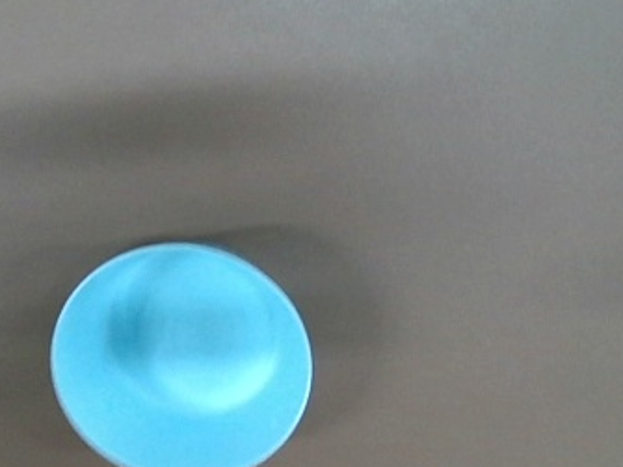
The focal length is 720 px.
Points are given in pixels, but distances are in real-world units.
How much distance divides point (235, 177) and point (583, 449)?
0.779 ft

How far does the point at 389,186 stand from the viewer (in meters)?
0.354

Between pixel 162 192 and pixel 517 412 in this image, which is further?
pixel 517 412

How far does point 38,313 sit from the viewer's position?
36.3 cm

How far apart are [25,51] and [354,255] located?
0.185 meters

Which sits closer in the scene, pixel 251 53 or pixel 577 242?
pixel 251 53

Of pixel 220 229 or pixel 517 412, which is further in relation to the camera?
pixel 517 412

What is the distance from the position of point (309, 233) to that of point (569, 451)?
0.615 ft

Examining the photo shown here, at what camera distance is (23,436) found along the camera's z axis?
1.251 ft

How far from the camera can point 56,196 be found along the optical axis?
1.139 ft

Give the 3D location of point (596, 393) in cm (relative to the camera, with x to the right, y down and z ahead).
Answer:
(14.8, 8.4, 38.8)

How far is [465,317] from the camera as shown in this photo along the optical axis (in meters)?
0.373

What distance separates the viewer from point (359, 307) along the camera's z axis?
37.0 centimetres

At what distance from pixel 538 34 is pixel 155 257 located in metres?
0.205

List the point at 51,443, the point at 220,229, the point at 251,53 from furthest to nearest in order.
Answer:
the point at 51,443
the point at 220,229
the point at 251,53

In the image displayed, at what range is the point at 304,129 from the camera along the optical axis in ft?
1.130

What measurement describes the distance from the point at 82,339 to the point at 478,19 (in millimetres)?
236

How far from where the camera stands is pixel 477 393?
0.385 m

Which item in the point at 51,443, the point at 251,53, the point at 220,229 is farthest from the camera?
the point at 51,443

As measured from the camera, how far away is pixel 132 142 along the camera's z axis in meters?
0.342

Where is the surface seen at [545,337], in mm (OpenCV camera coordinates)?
(119, 54, 378)

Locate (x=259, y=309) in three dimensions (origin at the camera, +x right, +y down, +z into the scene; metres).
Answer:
(-0.027, 0.039, 0.366)

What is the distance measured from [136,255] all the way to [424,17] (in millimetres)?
170
